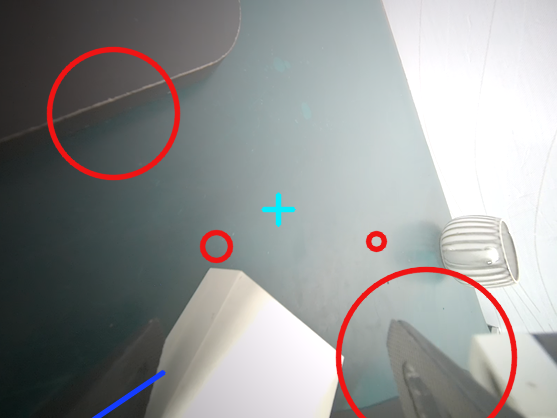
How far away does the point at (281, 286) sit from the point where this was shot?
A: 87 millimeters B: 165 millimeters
B
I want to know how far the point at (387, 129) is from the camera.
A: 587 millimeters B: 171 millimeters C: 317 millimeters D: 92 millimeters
C
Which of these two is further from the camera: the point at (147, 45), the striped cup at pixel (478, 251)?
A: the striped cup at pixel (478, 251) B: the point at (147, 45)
A
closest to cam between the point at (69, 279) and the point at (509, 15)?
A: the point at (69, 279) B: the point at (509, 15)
A
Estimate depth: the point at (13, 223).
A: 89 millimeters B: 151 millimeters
A
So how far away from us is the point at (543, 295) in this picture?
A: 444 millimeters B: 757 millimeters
A
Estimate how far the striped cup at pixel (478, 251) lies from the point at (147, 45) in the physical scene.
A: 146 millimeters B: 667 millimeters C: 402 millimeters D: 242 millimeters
C
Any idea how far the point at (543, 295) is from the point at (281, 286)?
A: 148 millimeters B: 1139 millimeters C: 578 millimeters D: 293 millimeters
C
